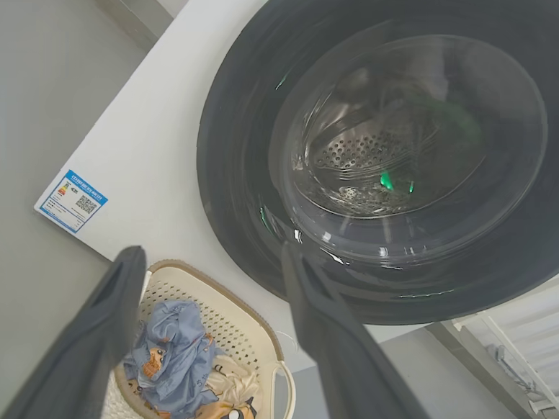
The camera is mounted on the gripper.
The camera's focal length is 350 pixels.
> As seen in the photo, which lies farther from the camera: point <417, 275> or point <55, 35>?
point <55, 35>
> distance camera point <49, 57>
70.1 centimetres
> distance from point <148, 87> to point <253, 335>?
43.7 centimetres
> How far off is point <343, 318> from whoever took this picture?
8.8 centimetres
